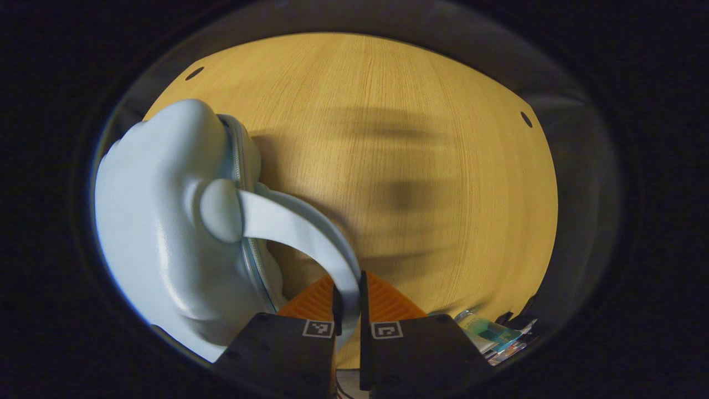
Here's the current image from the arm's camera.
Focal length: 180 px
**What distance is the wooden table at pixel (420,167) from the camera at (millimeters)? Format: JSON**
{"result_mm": 181}

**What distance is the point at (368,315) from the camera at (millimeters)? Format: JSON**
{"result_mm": 71}

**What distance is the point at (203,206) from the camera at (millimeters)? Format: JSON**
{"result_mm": 63}

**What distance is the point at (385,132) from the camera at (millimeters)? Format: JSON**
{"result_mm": 177}

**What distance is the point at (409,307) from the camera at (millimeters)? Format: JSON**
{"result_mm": 77}

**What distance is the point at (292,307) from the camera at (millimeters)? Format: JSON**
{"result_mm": 74}

